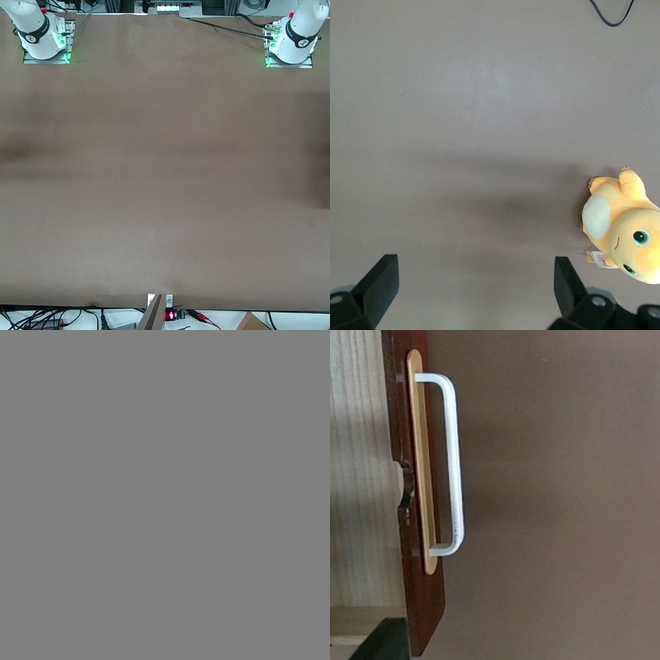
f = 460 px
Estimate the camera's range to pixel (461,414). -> 563mm.
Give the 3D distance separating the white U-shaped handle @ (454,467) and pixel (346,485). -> 108mm.
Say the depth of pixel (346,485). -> 454mm.
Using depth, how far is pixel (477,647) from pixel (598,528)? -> 243mm.
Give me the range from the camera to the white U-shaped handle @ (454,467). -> 420mm.
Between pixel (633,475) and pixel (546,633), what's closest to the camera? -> Pixel (633,475).
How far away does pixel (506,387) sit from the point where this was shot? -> 541mm.
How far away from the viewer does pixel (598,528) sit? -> 572mm.
